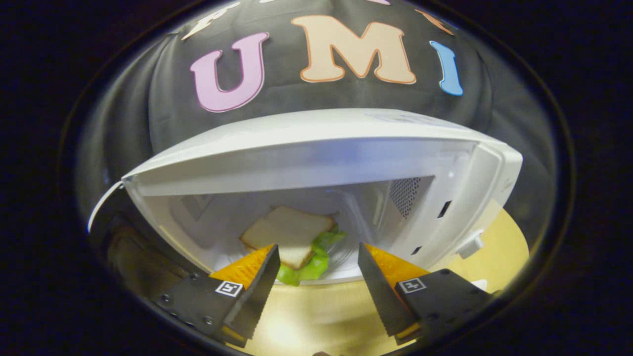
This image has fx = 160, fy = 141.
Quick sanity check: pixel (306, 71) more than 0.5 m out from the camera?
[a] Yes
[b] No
b
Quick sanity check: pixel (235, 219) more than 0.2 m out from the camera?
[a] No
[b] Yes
b
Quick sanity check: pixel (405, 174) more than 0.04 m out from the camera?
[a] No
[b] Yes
b
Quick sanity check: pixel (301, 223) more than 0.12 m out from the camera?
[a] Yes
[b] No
a
